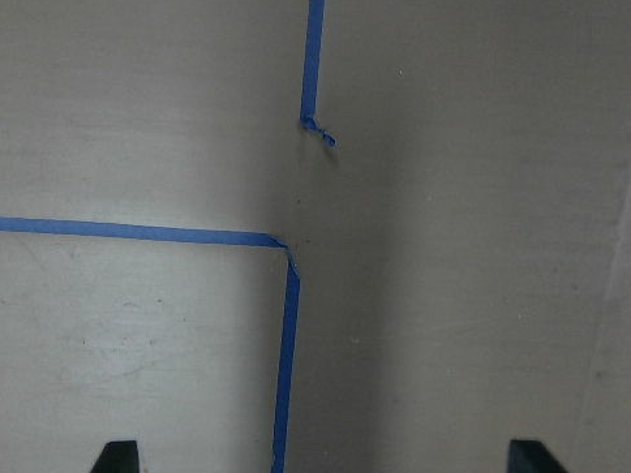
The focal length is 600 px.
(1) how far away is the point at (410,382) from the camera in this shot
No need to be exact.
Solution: 0.47 m
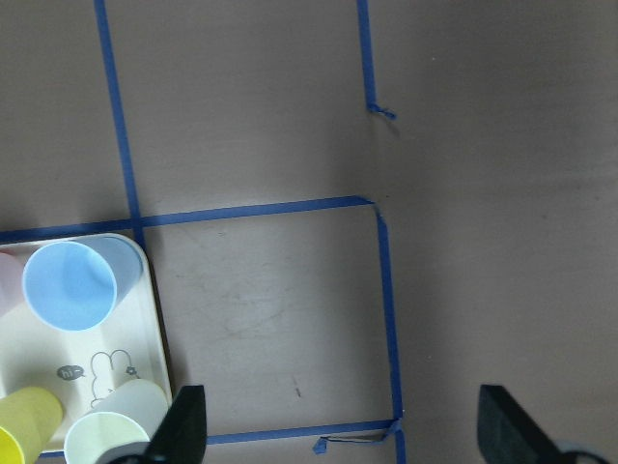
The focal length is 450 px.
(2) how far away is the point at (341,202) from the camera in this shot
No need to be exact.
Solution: 0.44 m
